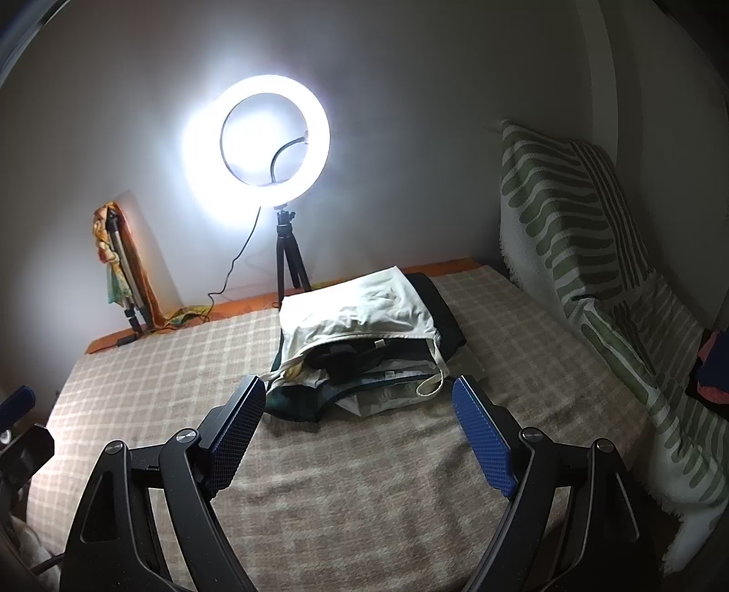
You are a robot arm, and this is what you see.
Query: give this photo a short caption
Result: folded clothes on a checked cloth under a bright light
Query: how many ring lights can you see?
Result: there's one ring light.
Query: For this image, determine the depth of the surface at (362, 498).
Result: ~27.2cm
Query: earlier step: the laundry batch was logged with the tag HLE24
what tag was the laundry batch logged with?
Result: the laundry batch was logged with the tag HLE24.
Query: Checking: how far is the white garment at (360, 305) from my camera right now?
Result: ~42.3cm
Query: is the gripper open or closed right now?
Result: it's open
